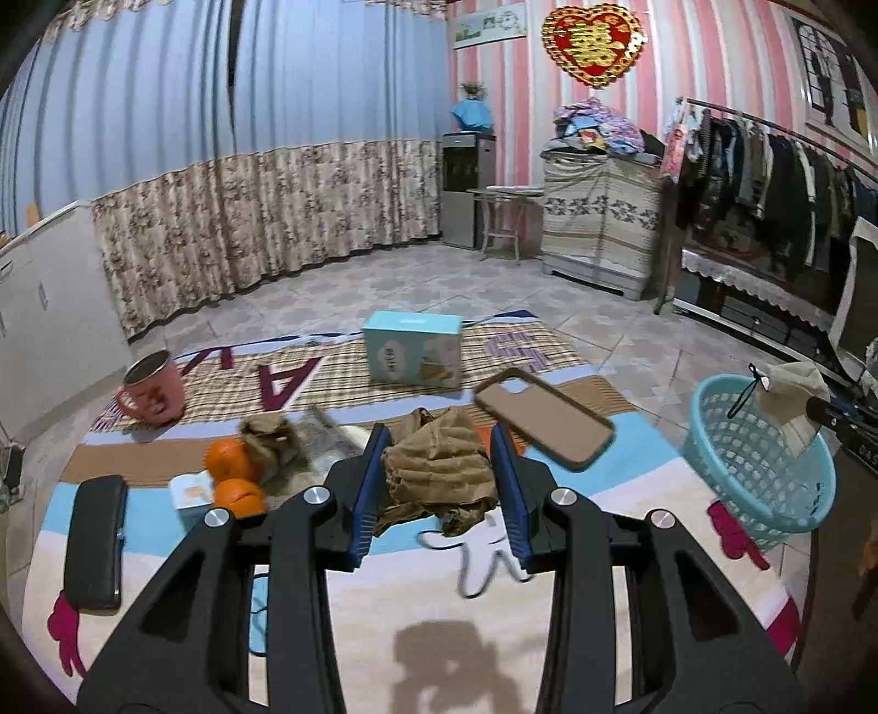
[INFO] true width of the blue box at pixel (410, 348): 106 millimetres
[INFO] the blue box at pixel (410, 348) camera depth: 368 millimetres
